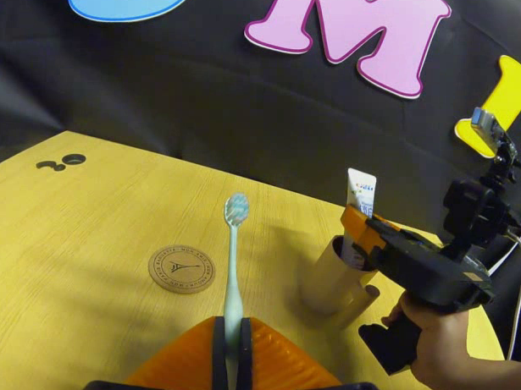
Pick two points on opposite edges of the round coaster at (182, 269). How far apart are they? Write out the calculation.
Physical span: about 9.3 cm
Opposite edges: (146, 266), (216, 271)
Span in the image = sqrt((216 - 146)^2 + (271 - 266)^2) = 70 px
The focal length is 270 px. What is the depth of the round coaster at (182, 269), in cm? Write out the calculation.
Distance = focal length * physical span / span in the image = 270 * 9.3 / 70 = 35.9 cm
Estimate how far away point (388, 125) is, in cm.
48.7
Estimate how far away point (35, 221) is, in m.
0.329
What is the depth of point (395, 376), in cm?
23.4
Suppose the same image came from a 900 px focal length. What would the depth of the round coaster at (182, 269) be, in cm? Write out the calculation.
Distance = focal length * physical span / span in the image = 900 * 9.3 / 70 = 119.6 cm
